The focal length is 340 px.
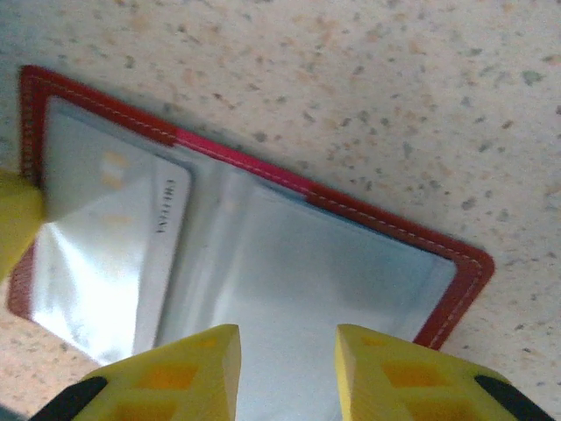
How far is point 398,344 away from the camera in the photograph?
76 mm

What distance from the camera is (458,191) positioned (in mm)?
95

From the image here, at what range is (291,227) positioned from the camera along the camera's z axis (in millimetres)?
103

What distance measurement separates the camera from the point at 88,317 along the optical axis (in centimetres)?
13.4

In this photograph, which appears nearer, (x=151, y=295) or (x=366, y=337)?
(x=366, y=337)

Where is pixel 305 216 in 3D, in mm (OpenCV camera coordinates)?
(7, 1, 101)

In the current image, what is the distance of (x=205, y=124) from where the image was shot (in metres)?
0.10

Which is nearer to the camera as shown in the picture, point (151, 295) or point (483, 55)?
point (483, 55)

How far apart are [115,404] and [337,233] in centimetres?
6.8

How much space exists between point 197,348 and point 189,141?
0.201 feet

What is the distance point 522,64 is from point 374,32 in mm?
36

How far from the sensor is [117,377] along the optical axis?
64 mm

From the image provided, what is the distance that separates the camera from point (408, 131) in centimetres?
9.3

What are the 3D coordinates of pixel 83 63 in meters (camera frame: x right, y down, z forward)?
(-0.062, -0.047, 0.107)

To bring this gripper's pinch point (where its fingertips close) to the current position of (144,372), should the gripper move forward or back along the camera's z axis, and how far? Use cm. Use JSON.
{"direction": "back", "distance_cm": 2.5}

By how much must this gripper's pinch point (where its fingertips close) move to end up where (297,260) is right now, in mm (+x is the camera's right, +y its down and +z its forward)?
(3, -20, 12)

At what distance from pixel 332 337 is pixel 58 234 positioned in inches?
4.08

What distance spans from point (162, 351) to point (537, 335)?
0.359ft

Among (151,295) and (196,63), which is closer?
(196,63)

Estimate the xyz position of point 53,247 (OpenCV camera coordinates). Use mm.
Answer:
(-86, 13, 128)

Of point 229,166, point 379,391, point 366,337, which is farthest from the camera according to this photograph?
point 229,166

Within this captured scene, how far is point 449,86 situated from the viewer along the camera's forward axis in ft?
0.29

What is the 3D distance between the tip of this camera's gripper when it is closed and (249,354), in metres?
0.04

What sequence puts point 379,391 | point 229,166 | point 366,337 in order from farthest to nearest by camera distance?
point 229,166
point 366,337
point 379,391

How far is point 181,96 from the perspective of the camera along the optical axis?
0.340 ft

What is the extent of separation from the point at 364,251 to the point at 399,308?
0.02m

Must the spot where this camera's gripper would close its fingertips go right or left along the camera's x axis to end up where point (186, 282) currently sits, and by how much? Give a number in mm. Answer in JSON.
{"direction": "left", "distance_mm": 34}
